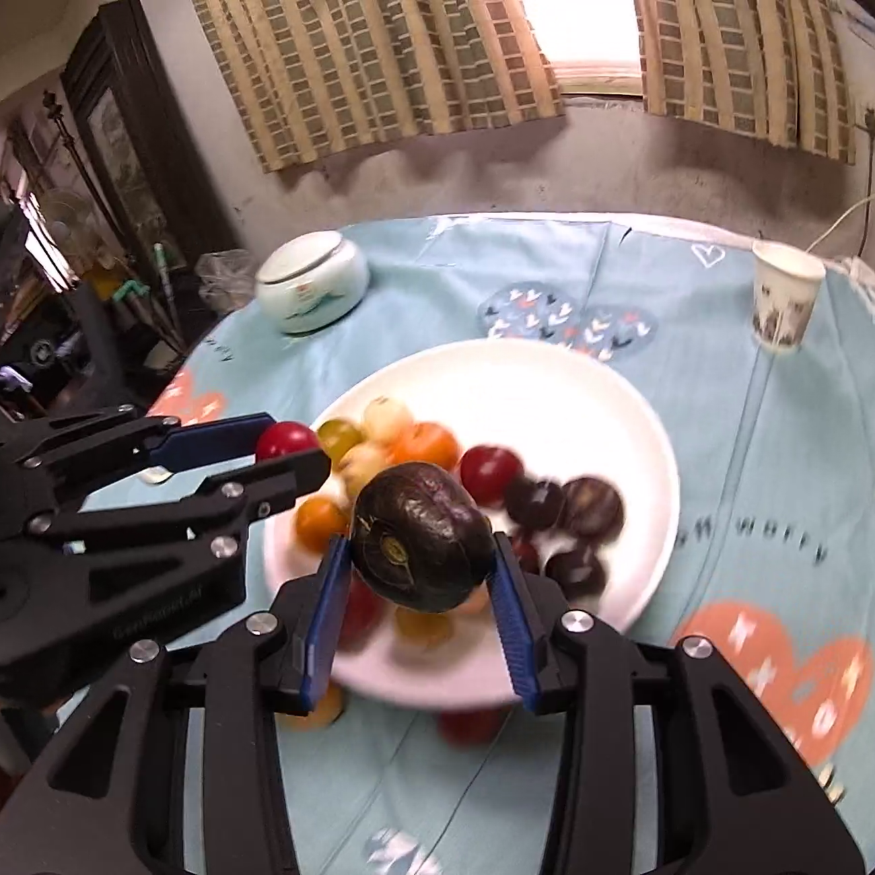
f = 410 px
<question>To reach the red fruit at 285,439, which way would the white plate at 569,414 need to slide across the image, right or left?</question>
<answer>Left.</answer>
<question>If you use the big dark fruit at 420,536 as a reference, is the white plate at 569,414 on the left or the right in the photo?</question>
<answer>Right.</answer>
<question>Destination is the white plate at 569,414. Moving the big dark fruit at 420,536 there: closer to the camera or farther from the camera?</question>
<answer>Farther.</answer>
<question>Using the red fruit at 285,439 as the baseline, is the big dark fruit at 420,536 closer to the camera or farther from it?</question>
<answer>Closer.</answer>
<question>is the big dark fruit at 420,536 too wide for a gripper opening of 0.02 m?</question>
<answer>Yes.</answer>
